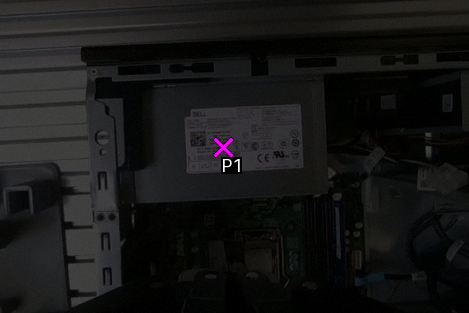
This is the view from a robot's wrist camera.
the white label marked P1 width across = 4.3cm
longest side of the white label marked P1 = 7.9cm
